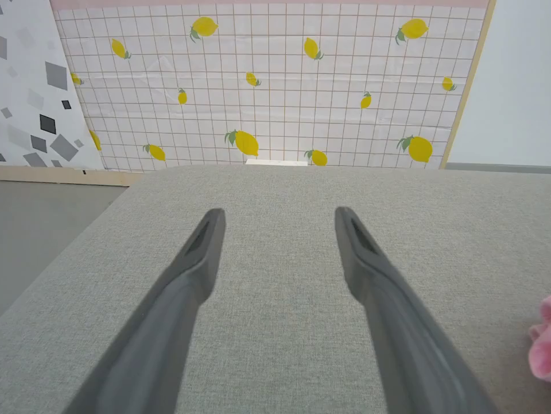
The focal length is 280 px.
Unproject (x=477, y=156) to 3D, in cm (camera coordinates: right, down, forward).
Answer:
(75.0, -18.8, 105.6)

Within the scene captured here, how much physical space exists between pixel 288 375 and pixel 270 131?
2.564ft

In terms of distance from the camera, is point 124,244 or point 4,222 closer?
point 124,244

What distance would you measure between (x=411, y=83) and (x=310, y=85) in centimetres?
28.0

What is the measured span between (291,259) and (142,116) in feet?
2.739

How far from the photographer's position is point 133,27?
0.750m

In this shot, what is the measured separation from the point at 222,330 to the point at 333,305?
0.091 metres

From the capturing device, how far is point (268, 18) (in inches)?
28.43

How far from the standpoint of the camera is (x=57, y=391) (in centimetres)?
18.6

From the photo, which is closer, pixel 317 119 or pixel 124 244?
pixel 124 244

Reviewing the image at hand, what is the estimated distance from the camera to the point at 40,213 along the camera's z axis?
3.053 feet

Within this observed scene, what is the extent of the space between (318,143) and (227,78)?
1.113 ft

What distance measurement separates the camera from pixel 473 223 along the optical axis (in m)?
0.317

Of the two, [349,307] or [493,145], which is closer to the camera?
[349,307]

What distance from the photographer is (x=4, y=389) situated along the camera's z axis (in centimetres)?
18.5

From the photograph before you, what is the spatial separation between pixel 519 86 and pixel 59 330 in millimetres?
1295

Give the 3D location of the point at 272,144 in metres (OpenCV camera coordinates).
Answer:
(-0.011, -0.206, 0.915)

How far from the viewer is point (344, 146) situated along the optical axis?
90.2 centimetres

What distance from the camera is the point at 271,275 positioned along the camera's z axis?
26.5 cm

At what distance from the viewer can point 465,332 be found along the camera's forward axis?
0.215 metres

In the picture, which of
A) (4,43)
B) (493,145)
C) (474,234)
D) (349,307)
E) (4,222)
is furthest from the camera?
(493,145)

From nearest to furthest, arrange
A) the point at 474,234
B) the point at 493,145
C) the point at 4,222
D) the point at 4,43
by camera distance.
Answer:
1. the point at 474,234
2. the point at 4,43
3. the point at 4,222
4. the point at 493,145

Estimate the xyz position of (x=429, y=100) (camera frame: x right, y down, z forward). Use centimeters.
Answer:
(43.7, -30.3, 80.5)
